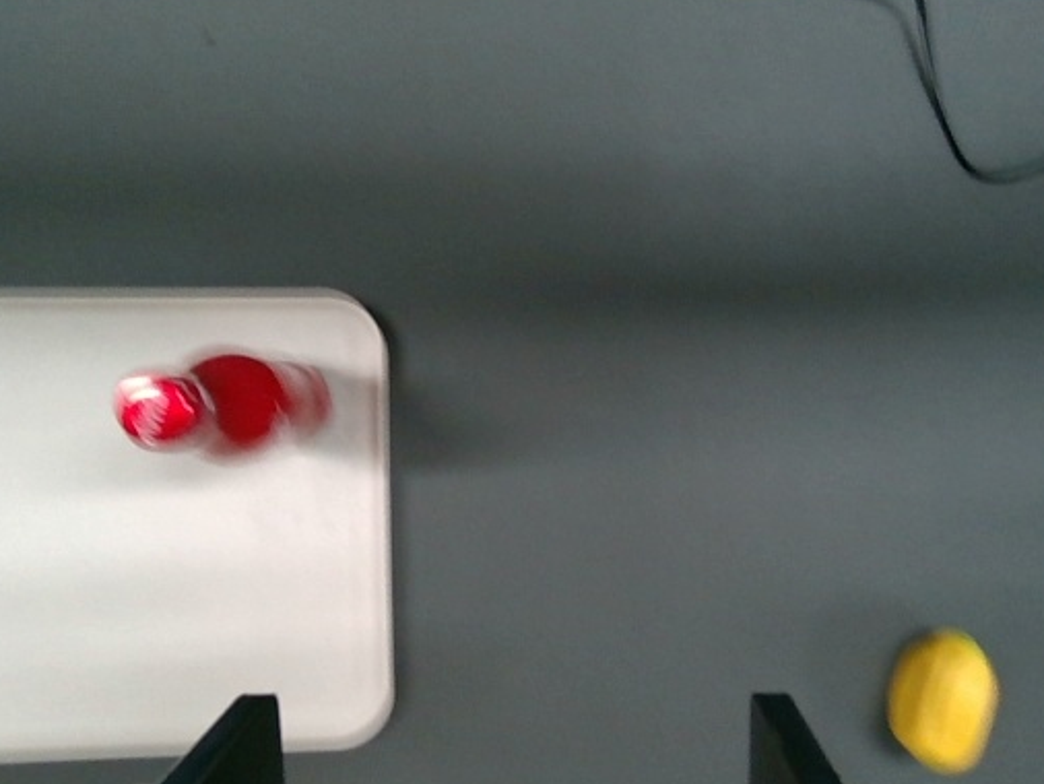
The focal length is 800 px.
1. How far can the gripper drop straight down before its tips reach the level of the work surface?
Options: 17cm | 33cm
33cm
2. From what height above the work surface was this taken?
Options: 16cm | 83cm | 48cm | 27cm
48cm
